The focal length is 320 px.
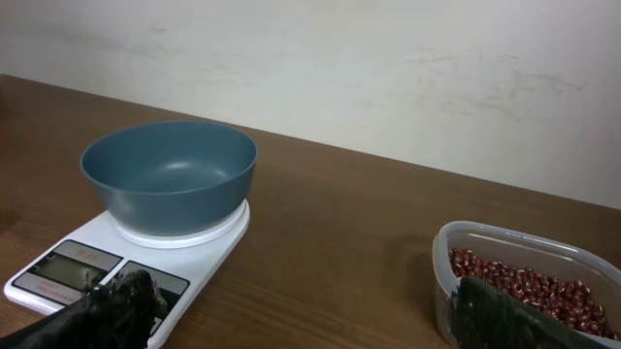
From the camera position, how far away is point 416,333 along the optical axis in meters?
0.284

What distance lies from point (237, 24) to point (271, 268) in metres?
0.476

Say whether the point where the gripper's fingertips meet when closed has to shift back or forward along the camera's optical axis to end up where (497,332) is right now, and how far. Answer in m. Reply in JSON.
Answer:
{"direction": "back", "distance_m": 0.019}

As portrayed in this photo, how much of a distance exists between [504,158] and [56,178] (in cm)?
71.6

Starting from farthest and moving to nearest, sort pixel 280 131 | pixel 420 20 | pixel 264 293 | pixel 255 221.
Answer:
pixel 280 131, pixel 420 20, pixel 255 221, pixel 264 293

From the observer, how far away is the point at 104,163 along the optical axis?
12.87 inches

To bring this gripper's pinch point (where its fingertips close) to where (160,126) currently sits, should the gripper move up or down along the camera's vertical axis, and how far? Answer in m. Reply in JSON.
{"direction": "up", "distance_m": 0.092}

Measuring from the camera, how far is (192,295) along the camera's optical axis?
0.900 feet

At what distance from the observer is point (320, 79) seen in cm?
59.6

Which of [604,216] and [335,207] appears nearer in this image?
[335,207]

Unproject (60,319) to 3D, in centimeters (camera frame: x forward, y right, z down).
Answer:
(6.3, -5.0, 3.0)

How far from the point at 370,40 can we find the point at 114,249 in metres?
0.487

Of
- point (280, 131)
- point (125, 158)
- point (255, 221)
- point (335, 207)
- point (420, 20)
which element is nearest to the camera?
point (125, 158)

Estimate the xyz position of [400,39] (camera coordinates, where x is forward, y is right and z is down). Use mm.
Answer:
(528, 156, -227)

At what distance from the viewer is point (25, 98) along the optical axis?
2.290 ft

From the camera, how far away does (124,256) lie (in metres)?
0.300

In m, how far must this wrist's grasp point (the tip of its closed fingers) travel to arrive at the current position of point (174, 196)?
0.200

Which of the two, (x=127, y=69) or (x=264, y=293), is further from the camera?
(x=127, y=69)

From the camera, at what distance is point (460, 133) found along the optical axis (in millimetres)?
563

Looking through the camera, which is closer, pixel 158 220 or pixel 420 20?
pixel 158 220

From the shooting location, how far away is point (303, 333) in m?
0.273

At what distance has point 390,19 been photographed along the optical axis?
1.707 feet

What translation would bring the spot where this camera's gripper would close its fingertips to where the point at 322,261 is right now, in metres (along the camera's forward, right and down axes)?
(0.259, 0.017, 0.064)

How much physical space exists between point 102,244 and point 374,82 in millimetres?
478

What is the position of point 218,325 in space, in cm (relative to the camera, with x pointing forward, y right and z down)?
(27.1, -7.7, 13.1)

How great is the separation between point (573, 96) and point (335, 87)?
1.256ft

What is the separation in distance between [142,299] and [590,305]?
1.182ft
